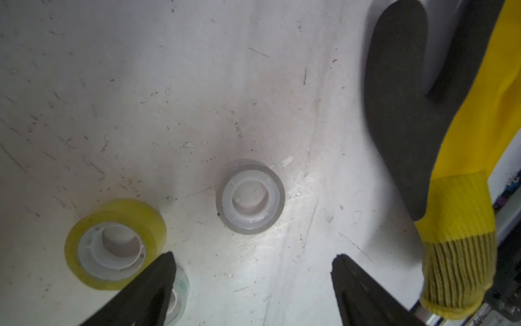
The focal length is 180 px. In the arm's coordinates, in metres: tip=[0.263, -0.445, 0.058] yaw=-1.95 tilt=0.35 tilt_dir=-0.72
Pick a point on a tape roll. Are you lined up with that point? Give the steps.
Tape roll: pixel (114, 241)
Spot straight below the gripper: (250, 229)
Offset right in the image ≈ -0.091 m
Offset up in the image ≈ -0.004 m
Image right, in the arm's axes = (cos(yaw), sin(yaw)) = (cos(-1.95), sin(-1.95)) = (-0.370, -0.929)
Image up, in the arm's axes = (-sin(yaw), cos(yaw)) = (0.929, -0.370)
Move = offset right × image right + offset up × image up = -0.091 × (-0.370, -0.929) + (-0.004) × (0.929, -0.370) = (0.030, 0.086) m
Target = tip + move = (0.263, -0.445) + (0.030, 0.086) = (0.293, -0.359) m
Length of the move = √(0.030² + 0.086²) = 0.091 m
Lined up (within 0.02 m)? 0.091 ≥ 0.02, so no
